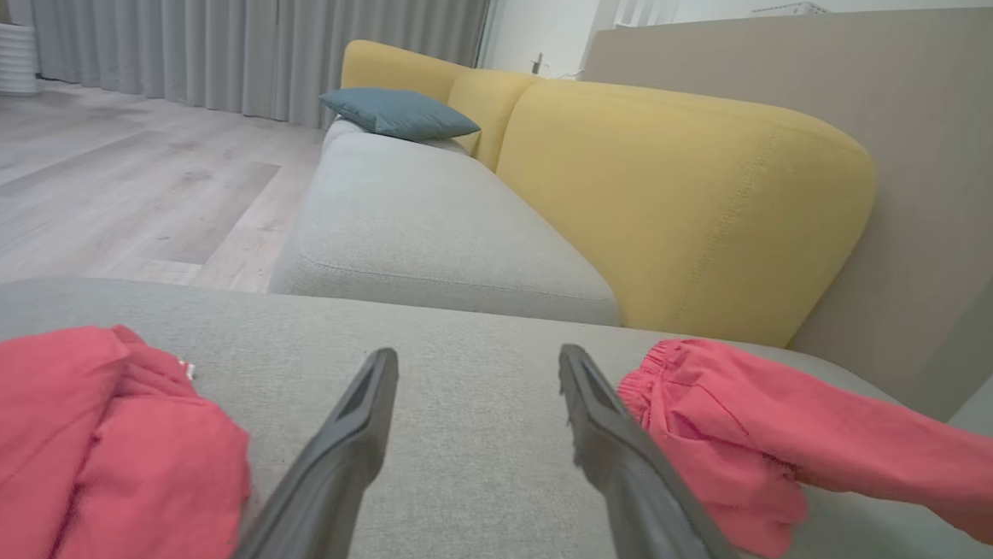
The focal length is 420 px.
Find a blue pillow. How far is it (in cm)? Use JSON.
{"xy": [401, 114], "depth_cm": 152.1}
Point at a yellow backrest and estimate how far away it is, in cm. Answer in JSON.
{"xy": [701, 191], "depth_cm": 63.3}
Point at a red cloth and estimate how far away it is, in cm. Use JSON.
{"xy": [90, 460], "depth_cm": 15.6}
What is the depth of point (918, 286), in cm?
60.9
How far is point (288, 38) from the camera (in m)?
2.941
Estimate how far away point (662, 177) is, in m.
0.713
